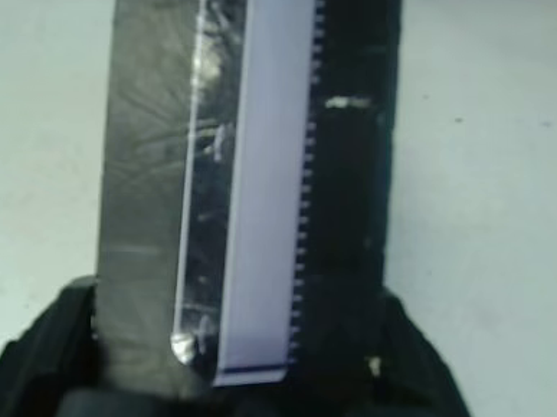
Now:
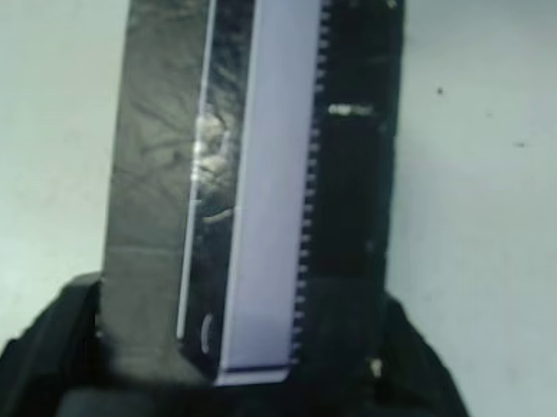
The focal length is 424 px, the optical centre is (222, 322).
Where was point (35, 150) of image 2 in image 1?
[16, 153]
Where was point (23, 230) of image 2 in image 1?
[10, 223]
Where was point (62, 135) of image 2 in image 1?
[41, 139]
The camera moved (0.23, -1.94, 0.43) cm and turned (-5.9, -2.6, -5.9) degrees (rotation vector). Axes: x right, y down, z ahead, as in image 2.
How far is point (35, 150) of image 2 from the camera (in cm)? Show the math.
In image 1: (16, 153)
Lens distortion: small
With the camera's turn undone = (16, 153) rotated by (5.9, 2.6, 5.9) degrees = (51, 84)
Shift in y = 84 - 150 = -66 px
Pixels from centre = 84 - 322 = -238 px
Depth = (focal length · move down - pixels from centre · move ahead) / shift = (424 · (-1.94) - (-238) · 0.43) / (-66) = (-822.56 - (-102.34)) / (-66) = -720.22 / (-66) = 10.9 cm
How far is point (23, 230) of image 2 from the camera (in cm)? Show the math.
In image 1: (10, 223)
Lens distortion: small
With the camera's turn undone = (10, 223) rotated by (5.9, 2.6, 5.9) degrees = (41, 158)
Shift in y = 158 - 230 = -72 px
Pixels from centre = 158 - 322 = -164 px
Depth = (focal length · move down - pixels from centre · move ahead) / shift = (424 · (-1.94) - (-164) · 0.43) / (-72) = (-822.56 - (-70.52)) / (-72) = -752.04 / (-72) = 10.4 cm
